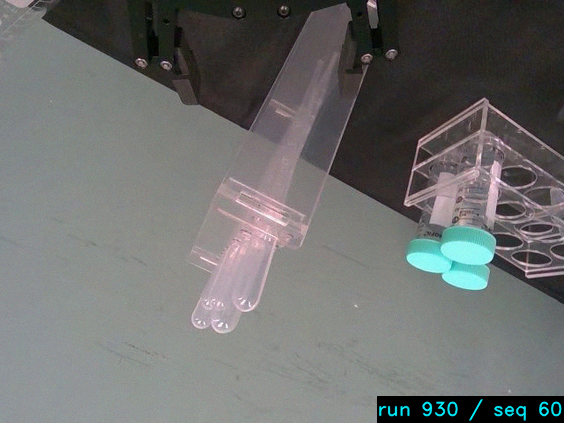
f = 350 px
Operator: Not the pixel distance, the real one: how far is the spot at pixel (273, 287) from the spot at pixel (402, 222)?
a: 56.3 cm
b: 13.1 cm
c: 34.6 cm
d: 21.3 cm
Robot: c
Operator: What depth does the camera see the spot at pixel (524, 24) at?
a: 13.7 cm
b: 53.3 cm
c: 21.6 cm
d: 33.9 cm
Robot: c
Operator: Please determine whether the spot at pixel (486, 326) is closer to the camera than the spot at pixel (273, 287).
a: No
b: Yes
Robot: a
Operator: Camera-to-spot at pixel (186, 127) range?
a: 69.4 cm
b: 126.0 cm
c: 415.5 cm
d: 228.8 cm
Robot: a
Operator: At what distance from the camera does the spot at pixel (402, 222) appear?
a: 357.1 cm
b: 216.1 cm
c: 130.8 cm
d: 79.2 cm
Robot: d
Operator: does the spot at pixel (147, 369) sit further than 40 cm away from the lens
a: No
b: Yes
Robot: b
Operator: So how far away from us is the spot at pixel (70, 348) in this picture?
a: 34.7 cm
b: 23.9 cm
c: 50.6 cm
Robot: c
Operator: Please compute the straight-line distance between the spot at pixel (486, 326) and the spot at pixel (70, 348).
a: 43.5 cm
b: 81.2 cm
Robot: b
